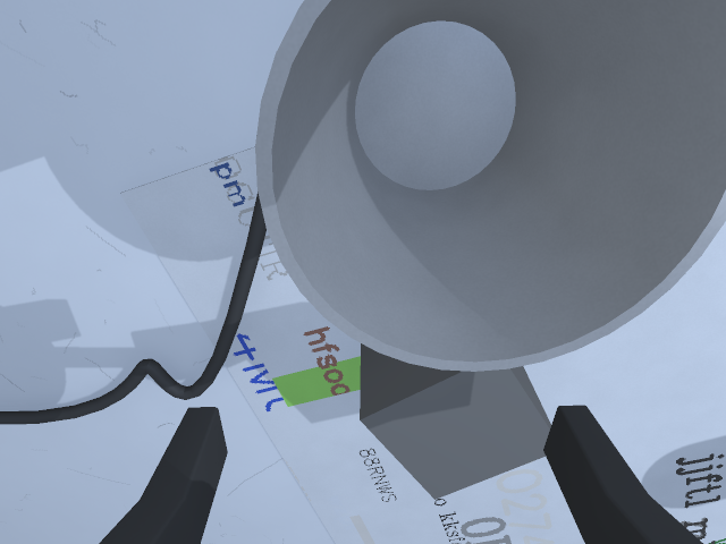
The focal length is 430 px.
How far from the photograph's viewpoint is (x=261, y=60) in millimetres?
154

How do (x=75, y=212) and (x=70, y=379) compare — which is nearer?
(x=75, y=212)

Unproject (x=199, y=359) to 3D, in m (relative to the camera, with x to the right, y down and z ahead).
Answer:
(-0.084, 0.045, 0.220)

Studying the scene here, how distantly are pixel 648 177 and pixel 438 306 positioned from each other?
5.8 centimetres

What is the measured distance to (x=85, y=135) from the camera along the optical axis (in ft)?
0.55

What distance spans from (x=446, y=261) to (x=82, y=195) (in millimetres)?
151

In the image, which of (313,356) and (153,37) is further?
(313,356)

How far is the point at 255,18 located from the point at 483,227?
0.10m

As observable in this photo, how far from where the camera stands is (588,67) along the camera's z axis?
0.11m

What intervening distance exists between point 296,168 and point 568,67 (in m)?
0.08

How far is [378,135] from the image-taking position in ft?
0.53

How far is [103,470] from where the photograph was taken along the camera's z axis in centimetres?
26.2

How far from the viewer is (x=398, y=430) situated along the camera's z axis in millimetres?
162

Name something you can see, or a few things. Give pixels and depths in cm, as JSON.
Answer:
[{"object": "cup", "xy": [492, 168], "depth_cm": 16.3}, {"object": "block", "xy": [452, 421], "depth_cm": 16.0}]

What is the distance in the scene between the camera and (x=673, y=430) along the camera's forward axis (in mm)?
242

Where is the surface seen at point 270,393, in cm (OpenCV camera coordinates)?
(-4.9, 6.5, 23.0)

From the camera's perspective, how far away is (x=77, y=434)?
24.7 cm

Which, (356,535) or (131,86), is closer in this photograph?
(131,86)
